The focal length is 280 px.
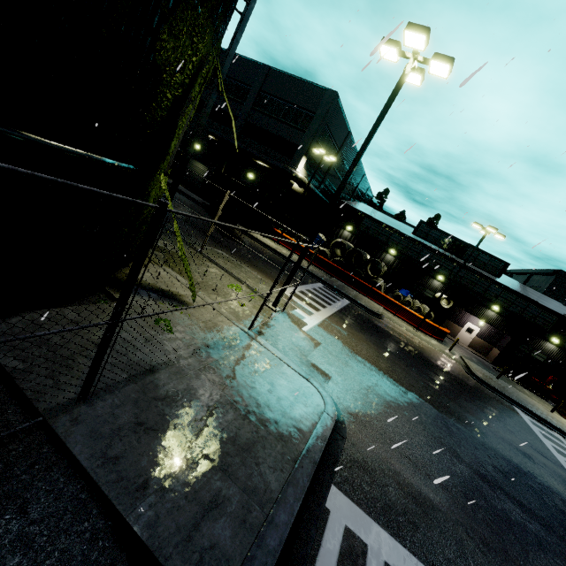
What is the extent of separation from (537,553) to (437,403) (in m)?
5.45

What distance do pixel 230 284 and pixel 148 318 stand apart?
482 centimetres

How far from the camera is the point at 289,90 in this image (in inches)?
1113

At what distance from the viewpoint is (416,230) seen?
1403 inches

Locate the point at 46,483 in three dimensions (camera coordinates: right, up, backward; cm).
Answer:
(-256, -217, -306)

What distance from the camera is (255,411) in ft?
17.9

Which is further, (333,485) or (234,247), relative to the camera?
(234,247)

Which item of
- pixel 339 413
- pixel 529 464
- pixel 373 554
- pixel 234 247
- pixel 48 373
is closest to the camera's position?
pixel 48 373

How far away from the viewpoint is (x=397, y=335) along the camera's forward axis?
776 inches

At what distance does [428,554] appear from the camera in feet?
16.0

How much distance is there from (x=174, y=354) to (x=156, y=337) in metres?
0.58

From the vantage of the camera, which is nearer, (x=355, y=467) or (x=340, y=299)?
(x=355, y=467)

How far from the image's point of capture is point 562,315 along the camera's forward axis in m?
28.1

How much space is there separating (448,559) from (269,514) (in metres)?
3.75

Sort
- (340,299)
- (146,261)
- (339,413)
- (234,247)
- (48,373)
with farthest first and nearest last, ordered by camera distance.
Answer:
(340,299) → (234,247) → (146,261) → (339,413) → (48,373)

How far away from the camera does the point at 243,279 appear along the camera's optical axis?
1312cm

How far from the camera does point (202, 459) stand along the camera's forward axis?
4035 mm

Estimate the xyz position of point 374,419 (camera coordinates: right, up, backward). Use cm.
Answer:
(258, -385, -798)

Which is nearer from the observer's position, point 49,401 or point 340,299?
point 49,401

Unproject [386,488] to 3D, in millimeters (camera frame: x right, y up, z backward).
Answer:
(2121, -4198, -5777)

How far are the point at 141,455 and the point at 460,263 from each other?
35247 millimetres

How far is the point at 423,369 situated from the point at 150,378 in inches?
576

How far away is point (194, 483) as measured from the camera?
3688 mm
